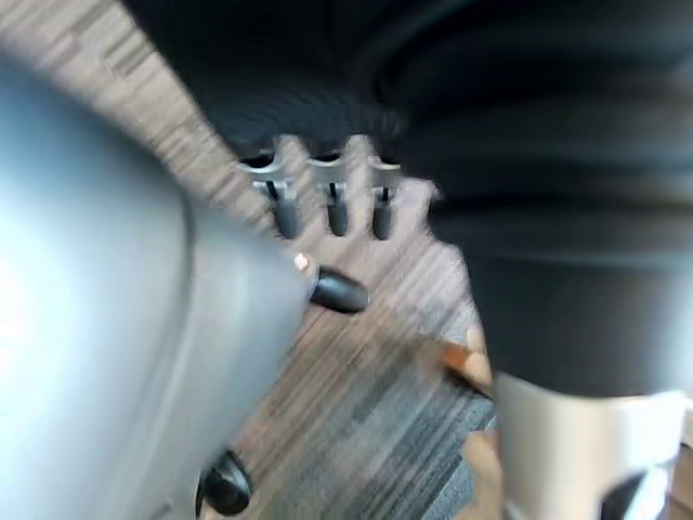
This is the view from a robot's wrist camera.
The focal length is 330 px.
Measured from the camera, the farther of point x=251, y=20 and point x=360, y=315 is point x=360, y=315.
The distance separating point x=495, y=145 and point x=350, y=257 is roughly 22.1 inches.
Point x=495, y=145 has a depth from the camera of 2.1 inches.
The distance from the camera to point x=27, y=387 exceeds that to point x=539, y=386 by 0.8 inches.
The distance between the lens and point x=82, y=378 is 3.8 inches.
